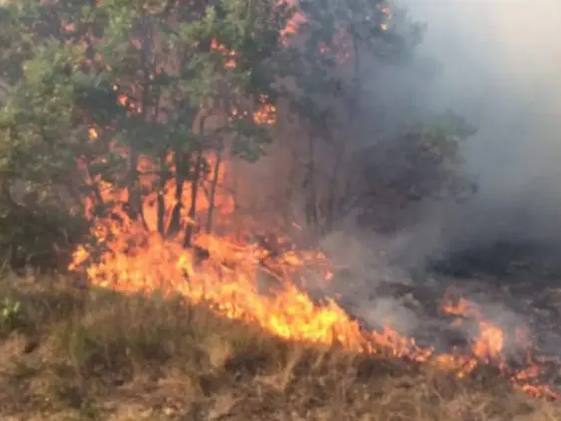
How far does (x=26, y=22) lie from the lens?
390 inches

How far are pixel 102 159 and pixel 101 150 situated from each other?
0.26 metres

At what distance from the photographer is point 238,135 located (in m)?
9.90

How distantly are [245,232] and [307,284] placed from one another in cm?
227

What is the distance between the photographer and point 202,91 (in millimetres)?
9090

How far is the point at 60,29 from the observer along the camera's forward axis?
397 inches

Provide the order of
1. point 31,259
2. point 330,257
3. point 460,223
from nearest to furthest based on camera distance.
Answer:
1. point 31,259
2. point 330,257
3. point 460,223

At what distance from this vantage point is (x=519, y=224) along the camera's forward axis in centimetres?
1424

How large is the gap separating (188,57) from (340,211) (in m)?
4.02

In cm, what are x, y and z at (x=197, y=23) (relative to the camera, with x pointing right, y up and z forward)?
(-110, 247, 893)

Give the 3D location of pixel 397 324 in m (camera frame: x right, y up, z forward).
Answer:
(1.45, -1.40, 8.41)

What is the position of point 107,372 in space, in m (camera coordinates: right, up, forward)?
(-1.59, -1.49, 6.20)

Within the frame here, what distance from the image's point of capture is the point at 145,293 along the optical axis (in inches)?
315

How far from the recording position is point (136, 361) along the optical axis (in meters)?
6.27

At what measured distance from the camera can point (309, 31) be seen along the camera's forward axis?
11.0 metres

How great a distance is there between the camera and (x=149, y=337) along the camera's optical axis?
660cm

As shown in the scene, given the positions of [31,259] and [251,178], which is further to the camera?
[251,178]

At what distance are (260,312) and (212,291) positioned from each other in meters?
1.04

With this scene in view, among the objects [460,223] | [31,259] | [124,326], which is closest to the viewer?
[124,326]

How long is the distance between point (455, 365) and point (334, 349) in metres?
1.23

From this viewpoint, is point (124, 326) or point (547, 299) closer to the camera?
point (124, 326)

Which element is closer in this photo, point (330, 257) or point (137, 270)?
point (137, 270)

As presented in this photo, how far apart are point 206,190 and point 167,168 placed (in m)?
1.46
